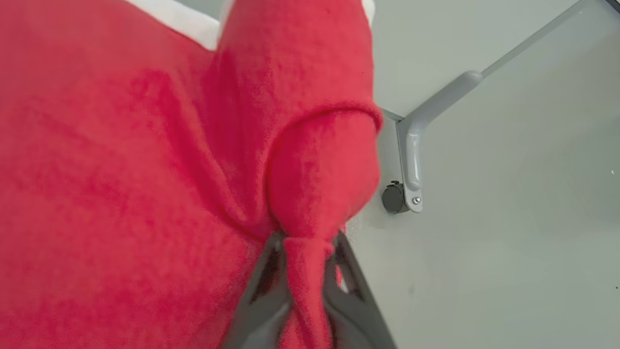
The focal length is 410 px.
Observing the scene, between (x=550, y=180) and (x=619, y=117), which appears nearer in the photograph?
(x=550, y=180)

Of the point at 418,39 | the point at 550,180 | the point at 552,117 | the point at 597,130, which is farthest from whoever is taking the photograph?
the point at 597,130

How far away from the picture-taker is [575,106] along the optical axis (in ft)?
5.361

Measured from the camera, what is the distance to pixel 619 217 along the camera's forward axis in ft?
4.849

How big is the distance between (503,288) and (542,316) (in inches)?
5.68

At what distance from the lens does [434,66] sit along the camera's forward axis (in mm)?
736

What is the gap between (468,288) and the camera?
892mm

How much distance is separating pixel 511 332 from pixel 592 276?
485 millimetres

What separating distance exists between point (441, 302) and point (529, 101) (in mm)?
891

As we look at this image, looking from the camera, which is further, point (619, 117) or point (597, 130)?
point (619, 117)

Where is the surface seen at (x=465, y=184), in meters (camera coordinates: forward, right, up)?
(1.045, 0.383, -0.025)

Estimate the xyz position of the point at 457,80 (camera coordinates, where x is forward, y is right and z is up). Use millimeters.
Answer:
(757, 260, 165)

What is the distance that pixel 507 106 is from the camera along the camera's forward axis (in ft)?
4.286

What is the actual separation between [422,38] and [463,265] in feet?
1.652

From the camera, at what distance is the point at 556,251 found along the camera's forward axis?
115.5 centimetres

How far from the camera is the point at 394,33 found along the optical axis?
672mm

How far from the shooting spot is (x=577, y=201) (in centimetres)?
134.2

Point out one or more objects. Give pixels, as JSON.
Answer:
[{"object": "lifted red white-trimmed cloth garment", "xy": [6, 242]}]
